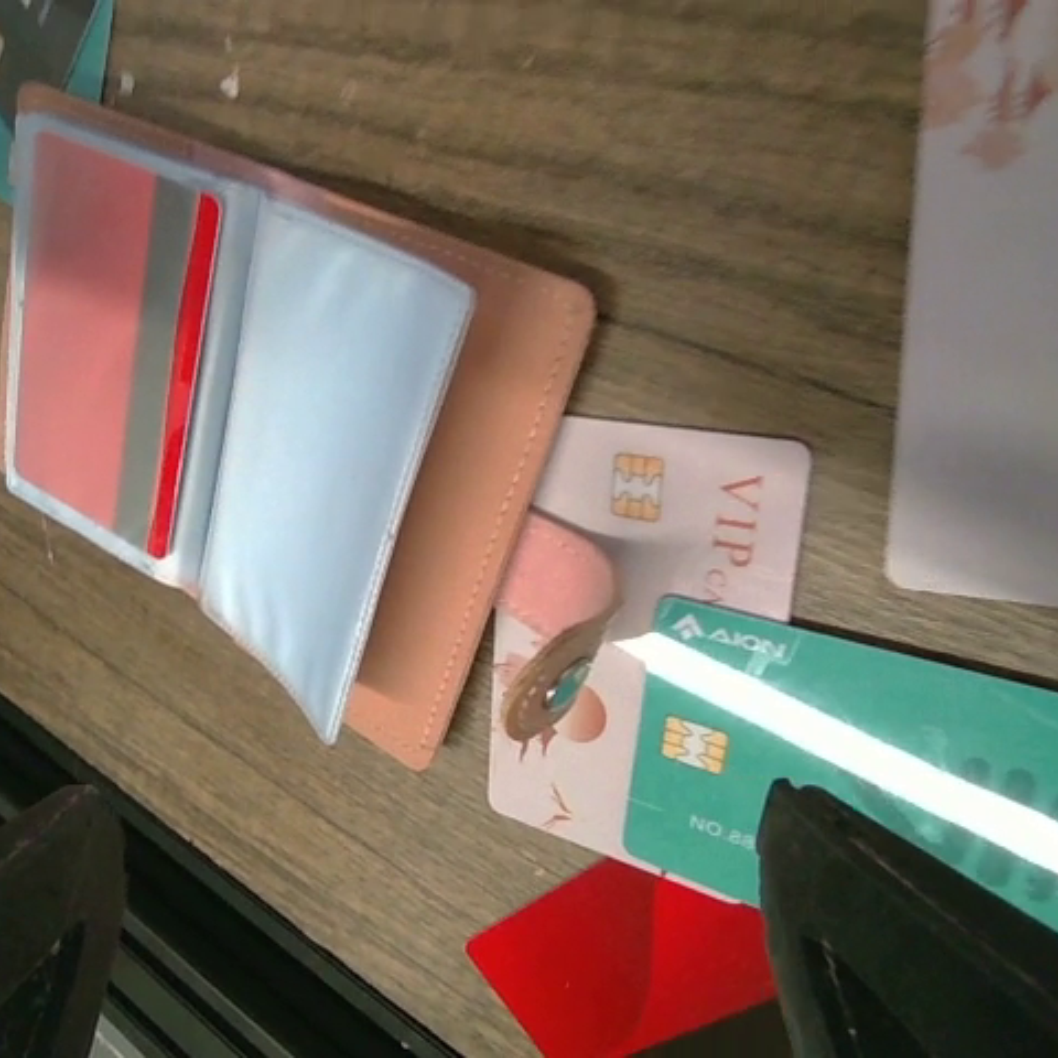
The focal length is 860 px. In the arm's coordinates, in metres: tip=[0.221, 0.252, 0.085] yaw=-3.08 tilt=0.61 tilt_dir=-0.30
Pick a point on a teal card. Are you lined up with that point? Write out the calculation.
Teal card: pixel (895, 750)
Going straight down, the gripper lands at: (657, 647)
Error right in the image ≈ 0.039 m
Error up in the image ≈ -0.009 m
Image right, in the arm's axes = (cos(yaw), sin(yaw)) = (cos(-3.08), sin(-3.08)) = (-0.998, -0.062)
Image up, in the arm's axes = (-sin(yaw), cos(yaw)) = (0.062, -0.998)
Move = error right * image right + error up * image up = 0.039 * (-0.998, -0.062) + (-0.009) * (0.062, -0.998) = (-0.039, 0.007) m
New position = tip + move = (0.221, 0.252) + (-0.039, 0.007) = (0.182, 0.259) m
Distance to move = sqrt((-0.039)^2 + 0.007^2) = 0.040 m
Lined up (within 0.02 m)? 0.040 >= 0.02, so no
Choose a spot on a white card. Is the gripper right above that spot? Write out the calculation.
White card: pixel (695, 494)
Going straight down, the gripper lands at: (657, 647)
Error right in the image ≈ 0.005 m
Error up in the image ≈ 0.028 m
Image right, in the arm's axes = (cos(yaw), sin(yaw)) = (cos(-3.08), sin(-3.08)) = (-0.998, -0.062)
Image up, in the arm's axes = (-sin(yaw), cos(yaw)) = (0.062, -0.998)
Move = error right * image right + error up * image up = 0.005 * (-0.998, -0.062) + 0.028 * (0.062, -0.998) = (-0.003, -0.028) m
New position = tip + move = (0.221, 0.252) + (-0.003, -0.028) = (0.218, 0.224) m
Distance to move = sqrt((-0.003)^2 + (-0.028)^2) = 0.028 m
Lined up (within 0.02 m)? 0.028 >= 0.02, so no
